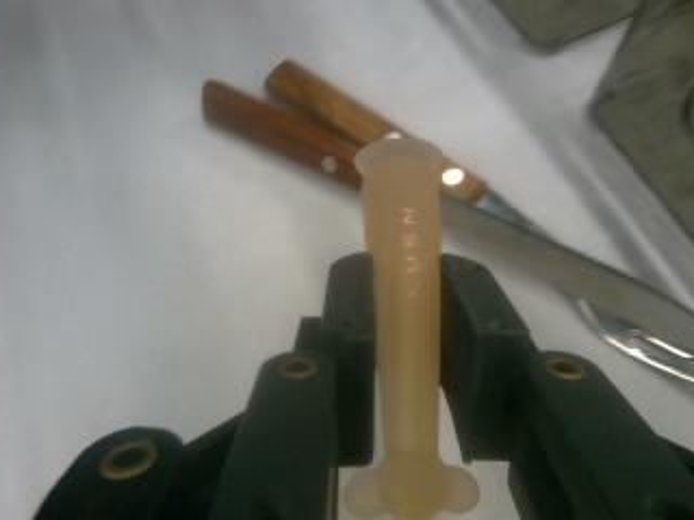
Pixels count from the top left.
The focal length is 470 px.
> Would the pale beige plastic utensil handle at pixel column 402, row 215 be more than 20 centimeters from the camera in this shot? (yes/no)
No
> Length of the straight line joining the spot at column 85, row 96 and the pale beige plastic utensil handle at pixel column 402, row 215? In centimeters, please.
Approximately 18.2 centimeters
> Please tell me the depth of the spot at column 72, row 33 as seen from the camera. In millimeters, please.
Approximately 220 millimeters
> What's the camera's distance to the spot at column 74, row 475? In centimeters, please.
Approximately 5.4 centimeters
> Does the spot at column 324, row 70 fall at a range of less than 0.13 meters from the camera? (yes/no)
No
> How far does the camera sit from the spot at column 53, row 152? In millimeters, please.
Approximately 194 millimeters
